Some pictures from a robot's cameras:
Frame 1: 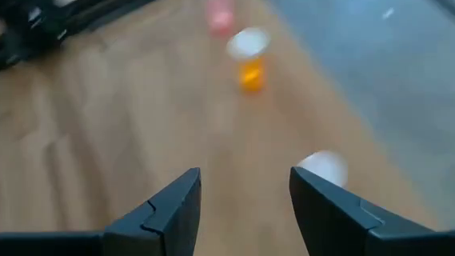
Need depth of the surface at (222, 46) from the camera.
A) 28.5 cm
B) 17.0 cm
A
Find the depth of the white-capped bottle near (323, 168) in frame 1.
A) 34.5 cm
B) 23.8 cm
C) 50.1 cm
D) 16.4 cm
D
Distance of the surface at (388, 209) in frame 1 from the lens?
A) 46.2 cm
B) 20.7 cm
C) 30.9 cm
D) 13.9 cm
B
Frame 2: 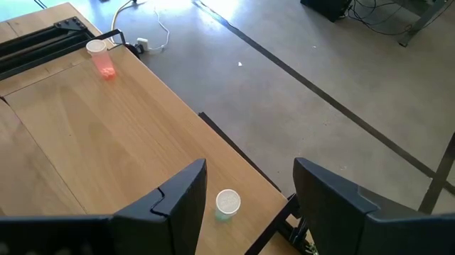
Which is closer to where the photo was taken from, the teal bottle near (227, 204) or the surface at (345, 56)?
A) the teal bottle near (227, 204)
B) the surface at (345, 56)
A
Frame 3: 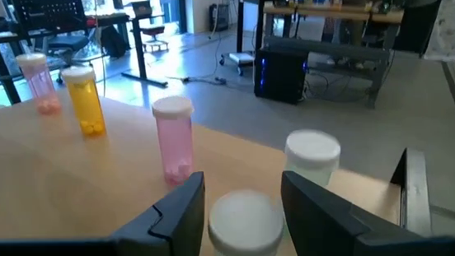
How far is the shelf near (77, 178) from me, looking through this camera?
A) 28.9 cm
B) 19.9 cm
B
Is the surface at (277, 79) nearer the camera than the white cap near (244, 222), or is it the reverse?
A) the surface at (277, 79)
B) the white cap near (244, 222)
B
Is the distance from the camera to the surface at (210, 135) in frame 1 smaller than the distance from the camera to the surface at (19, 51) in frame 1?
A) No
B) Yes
B
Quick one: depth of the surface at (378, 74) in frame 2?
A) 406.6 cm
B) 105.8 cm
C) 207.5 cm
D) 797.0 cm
C
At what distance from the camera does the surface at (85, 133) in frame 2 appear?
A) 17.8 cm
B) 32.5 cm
B
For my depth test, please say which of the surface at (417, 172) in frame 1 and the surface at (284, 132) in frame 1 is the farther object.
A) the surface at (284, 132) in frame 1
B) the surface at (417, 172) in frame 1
B
